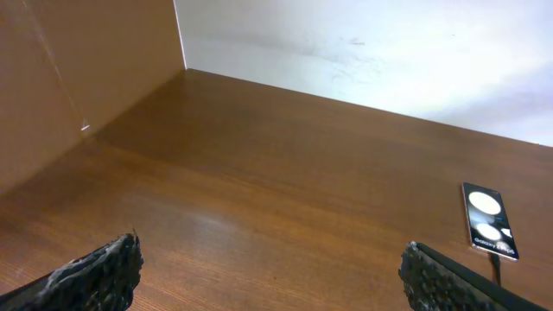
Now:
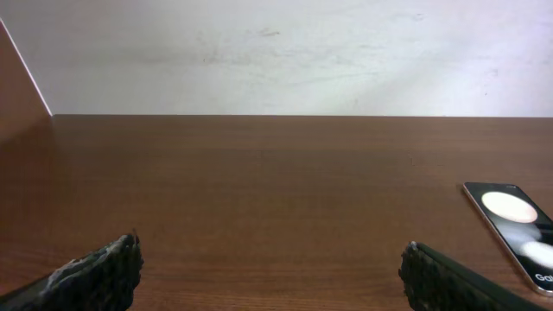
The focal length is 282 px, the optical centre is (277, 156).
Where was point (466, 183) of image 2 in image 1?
[464, 183]
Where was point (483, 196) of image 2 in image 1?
[471, 193]
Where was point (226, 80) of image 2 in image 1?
[316, 69]
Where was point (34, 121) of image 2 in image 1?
[177, 71]
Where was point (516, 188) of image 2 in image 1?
[497, 194]
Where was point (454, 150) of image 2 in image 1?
[470, 159]
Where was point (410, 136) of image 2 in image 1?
[442, 141]
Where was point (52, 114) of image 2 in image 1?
[186, 68]
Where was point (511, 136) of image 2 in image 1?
[522, 159]
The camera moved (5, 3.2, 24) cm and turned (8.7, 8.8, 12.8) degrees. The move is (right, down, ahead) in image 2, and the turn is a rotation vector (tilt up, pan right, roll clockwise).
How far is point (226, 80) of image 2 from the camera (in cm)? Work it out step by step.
Match in image 1: (316, 69)
Lens distortion: small
Without the rotation = (316, 69) rotated by (-8.7, -8.8, -12.8) degrees = (257, 113)
Shift in y = 113 − 80 = 33 px
Pixels from centre = 113 − 156 = -43 px
Depth = (focal length × move down − pixels from centre × move ahead) ÷ shift = (282 × 3.2 − (-43) × 24) ÷ 33 = (902.4 − (-1032)) ÷ 33 = 1934.4 ÷ 33 = 58.6 cm
